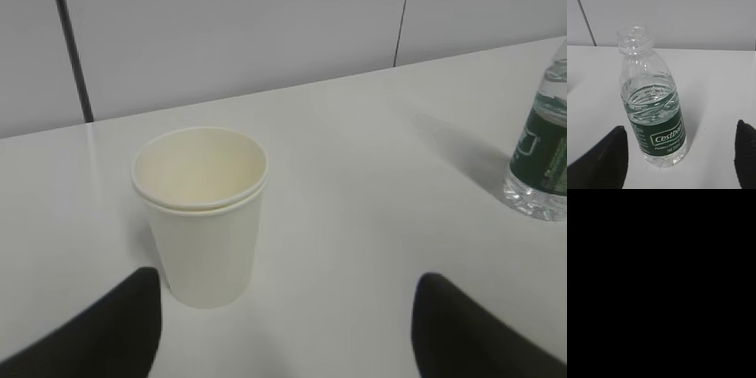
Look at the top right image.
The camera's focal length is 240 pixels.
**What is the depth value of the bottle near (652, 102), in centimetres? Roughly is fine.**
24

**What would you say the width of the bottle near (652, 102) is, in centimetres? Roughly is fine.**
6

